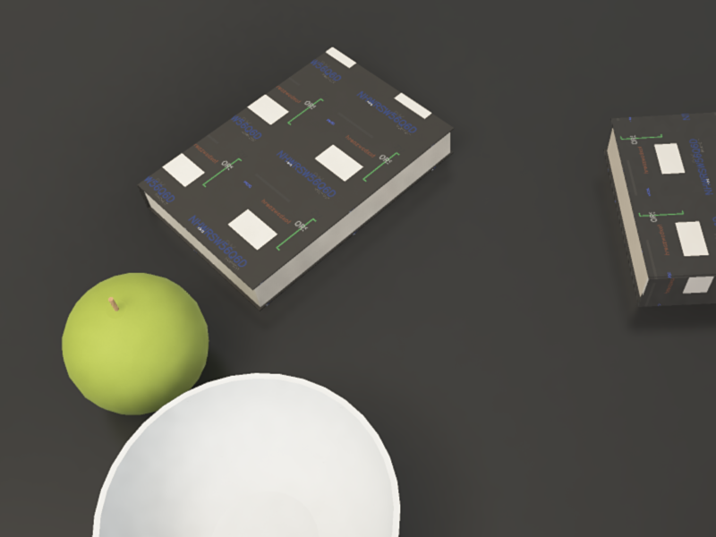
whether the spot at (182, 425) is farther from the viewer than the book located at (296, 174) -> no
From this vantage point, how far off is the spot at (201, 336) (mm)? -> around 480 mm
Of the spot at (420, 156) and the spot at (276, 413), which lies nearer to the camera? -> the spot at (276, 413)
What's the z-distance of the spot at (276, 532) from the camera (mm)? -> around 456 mm
What's the camera's distance to the spot at (543, 309) (mm)? -> around 524 mm
how far is it the spot at (543, 309) to the book located at (296, 174)
Measure in mm. -> around 181 mm
Distance from the spot at (276, 413) to the spot at (201, 336) (mm)? -> around 61 mm
